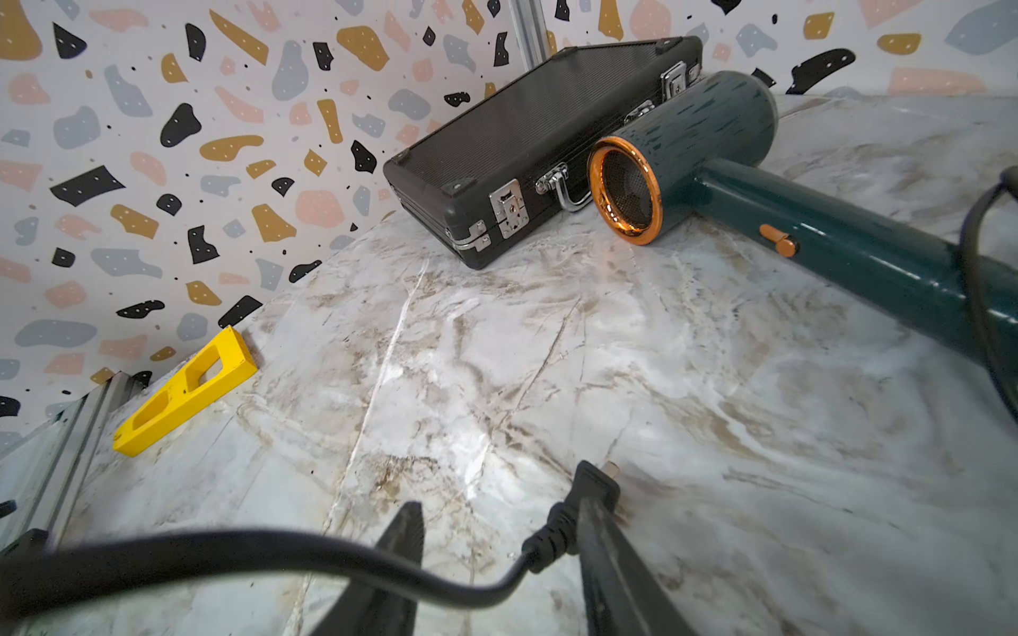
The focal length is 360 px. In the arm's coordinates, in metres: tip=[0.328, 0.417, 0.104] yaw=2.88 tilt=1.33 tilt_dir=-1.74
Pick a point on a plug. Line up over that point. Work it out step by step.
Plug: pixel (553, 539)
Where the gripper would land: (570, 602)
Gap right in the picture ≈ 0.003 m
Gap up in the picture ≈ 0.009 m
Picture right, in the arm's axes = (cos(yaw), sin(yaw)) = (cos(2.88), sin(2.88)) = (-0.966, 0.259)
Picture up, in the arm's axes = (-sin(yaw), cos(yaw)) = (-0.259, -0.966)
Move = gap right × picture right + gap up × picture up = 0.003 × (-0.966, 0.259) + 0.009 × (-0.259, -0.966) = (-0.005, -0.008) m
Goal = tip + move = (0.328, 0.417) + (-0.005, -0.008) = (0.323, 0.409) m
Length of the move = √((-0.005)² + (-0.008)²) = 0.009 m
Lined up before the move (within 0.02 m)? 0.009 < 0.02, so yes
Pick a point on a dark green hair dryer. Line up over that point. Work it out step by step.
Dark green hair dryer: pixel (673, 164)
Where the gripper would land: (570, 602)
Gap right in the picture ≈ 0.105 m
Gap up in the picture ≈ 0.189 m
Picture right, in the arm's axes = (cos(yaw), sin(yaw)) = (cos(2.88), sin(2.88)) = (-0.966, 0.259)
Picture up, in the arm's axes = (-sin(yaw), cos(yaw)) = (-0.259, -0.966)
Move = gap right × picture right + gap up × picture up = 0.105 × (-0.966, 0.259) + 0.189 × (-0.259, -0.966) = (-0.150, -0.155) m
Goal = tip + move = (0.328, 0.417) + (-0.150, -0.155) = (0.178, 0.262) m
Length of the move = √((-0.150)² + (-0.155)²) = 0.216 m
Lined up before the move (within 0.02 m)? 0.216 ≥ 0.02, so no
